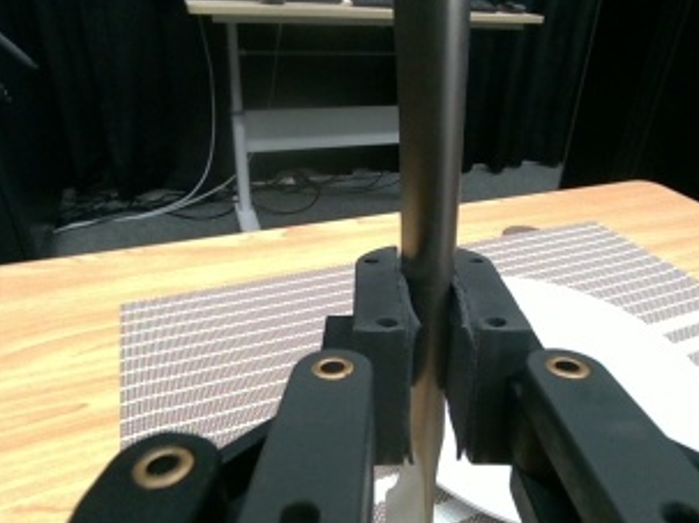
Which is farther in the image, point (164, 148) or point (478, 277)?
point (164, 148)

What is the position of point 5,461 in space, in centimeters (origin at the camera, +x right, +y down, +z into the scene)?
(-17.0, 10.0, 25.2)

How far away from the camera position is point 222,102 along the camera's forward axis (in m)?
1.851

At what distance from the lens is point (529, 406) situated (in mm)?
69

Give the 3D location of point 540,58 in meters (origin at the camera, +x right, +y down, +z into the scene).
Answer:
(0.860, -0.911, 2.201)

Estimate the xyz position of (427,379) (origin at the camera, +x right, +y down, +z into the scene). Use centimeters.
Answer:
(1.5, 2.2, 9.3)

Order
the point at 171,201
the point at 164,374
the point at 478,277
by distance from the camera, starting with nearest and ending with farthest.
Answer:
the point at 478,277 → the point at 164,374 → the point at 171,201

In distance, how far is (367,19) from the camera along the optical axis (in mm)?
1348

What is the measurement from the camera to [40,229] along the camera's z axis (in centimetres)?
147.6

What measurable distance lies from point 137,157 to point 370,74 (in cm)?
93.5

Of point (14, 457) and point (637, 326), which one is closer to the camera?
point (14, 457)

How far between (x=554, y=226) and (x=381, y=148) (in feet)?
5.901

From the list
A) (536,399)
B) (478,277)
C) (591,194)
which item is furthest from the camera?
(591,194)

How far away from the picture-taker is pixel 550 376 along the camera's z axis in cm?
6.8

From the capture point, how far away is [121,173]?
1.891 metres

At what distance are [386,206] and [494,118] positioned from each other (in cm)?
77.9

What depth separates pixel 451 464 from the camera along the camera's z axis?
0.797 ft

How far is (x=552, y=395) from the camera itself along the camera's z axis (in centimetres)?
6.5

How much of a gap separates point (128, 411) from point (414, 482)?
22.8cm

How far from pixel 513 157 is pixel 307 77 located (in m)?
1.113

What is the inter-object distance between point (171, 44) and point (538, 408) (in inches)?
76.45

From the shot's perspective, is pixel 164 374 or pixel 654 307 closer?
pixel 164 374

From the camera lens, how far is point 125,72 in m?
1.739
